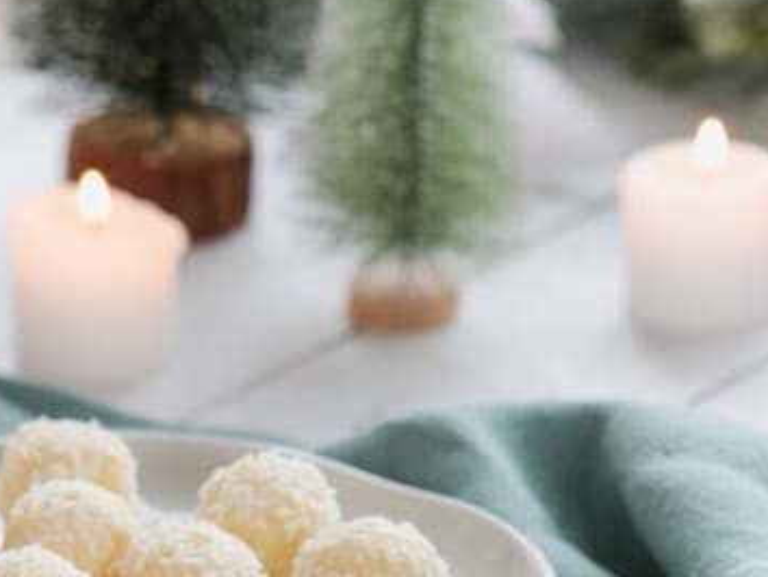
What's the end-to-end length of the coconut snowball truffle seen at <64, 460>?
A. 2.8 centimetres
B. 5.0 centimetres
A
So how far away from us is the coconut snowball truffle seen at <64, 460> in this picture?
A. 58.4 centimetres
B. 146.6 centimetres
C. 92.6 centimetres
C
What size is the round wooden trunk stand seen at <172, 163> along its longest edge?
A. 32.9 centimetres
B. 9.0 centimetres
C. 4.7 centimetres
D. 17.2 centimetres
C
